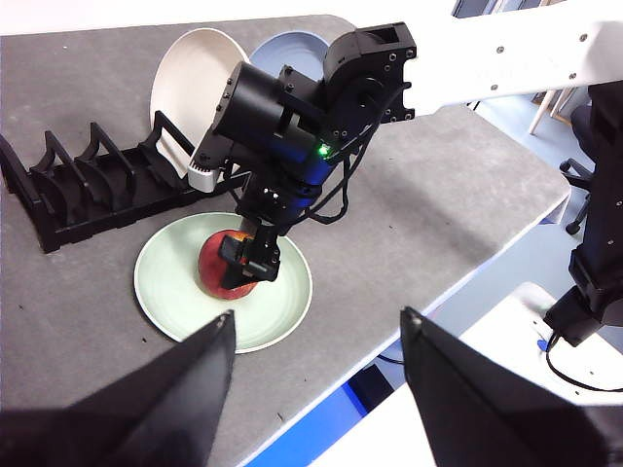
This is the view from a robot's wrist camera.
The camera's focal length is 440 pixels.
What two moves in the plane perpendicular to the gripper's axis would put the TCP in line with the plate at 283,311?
4.1 centimeters left / 19.4 centimeters down
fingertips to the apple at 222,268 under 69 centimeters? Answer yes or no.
yes
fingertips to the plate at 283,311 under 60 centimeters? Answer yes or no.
yes
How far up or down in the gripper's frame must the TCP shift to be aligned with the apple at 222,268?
12.5 centimeters down
